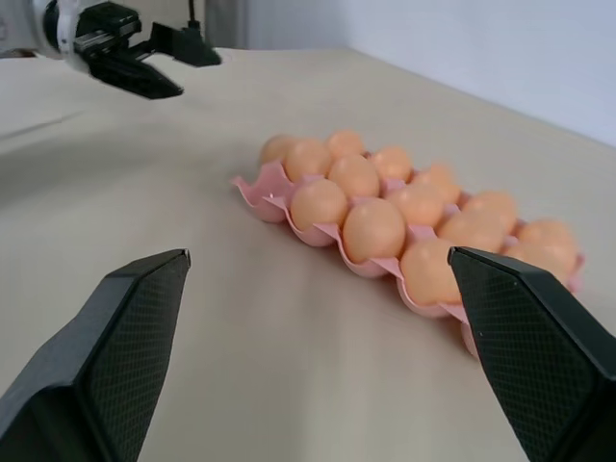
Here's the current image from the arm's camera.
Distance of the spot at (461, 254) from the lens? Round it.

roughly 10 cm

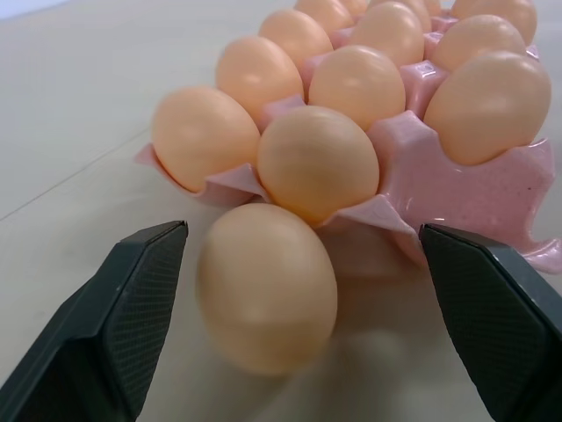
Distance of the spot at (486, 297) from the lens? Round it.

roughly 7 cm

